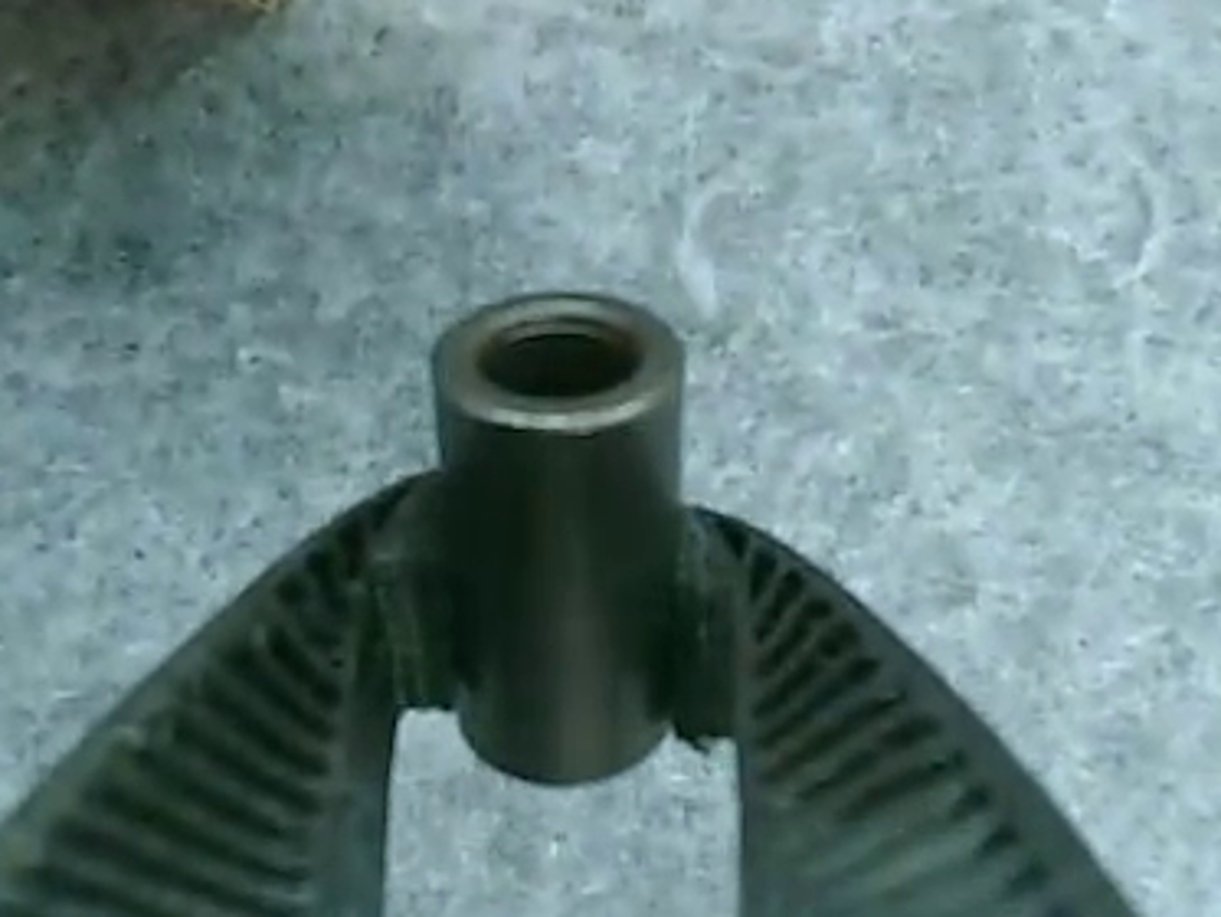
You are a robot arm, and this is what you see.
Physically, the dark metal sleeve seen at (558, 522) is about 1.5 inches in length.
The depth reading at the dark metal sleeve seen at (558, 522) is 4.2 inches.
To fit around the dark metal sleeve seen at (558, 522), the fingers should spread 0.8 inches.
